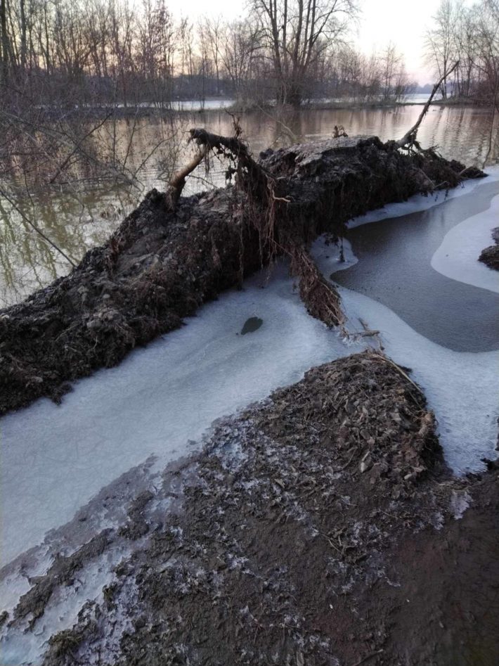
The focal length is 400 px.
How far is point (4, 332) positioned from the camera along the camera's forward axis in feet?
12.3

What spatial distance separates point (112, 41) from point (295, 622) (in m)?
19.7

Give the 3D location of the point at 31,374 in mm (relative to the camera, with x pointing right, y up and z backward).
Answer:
(-1949, -370, -3604)

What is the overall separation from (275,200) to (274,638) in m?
4.45

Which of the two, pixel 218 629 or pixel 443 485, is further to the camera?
pixel 443 485

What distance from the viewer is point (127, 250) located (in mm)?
5176

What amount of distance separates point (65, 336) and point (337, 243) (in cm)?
464

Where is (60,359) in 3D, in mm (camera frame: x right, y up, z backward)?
(-1796, -253, -3826)

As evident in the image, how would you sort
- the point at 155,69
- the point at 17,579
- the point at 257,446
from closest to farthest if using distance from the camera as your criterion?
1. the point at 17,579
2. the point at 257,446
3. the point at 155,69

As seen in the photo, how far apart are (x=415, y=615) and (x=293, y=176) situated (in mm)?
6025

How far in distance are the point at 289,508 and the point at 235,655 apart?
0.85 metres

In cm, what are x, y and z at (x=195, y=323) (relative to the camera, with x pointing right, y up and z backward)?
(-65, 12, -480)

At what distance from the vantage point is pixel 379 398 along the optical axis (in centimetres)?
325

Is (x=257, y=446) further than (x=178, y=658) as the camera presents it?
Yes

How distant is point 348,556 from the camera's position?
2.31 meters

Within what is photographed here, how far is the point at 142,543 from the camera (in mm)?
2453

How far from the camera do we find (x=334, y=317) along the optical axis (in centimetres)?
456

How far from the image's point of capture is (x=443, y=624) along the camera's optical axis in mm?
1986

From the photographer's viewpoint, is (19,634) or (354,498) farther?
(354,498)

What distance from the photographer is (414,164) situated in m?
9.82

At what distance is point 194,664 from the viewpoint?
1.89 meters

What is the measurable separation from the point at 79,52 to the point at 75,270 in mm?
12710

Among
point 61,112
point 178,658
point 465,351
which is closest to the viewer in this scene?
point 178,658
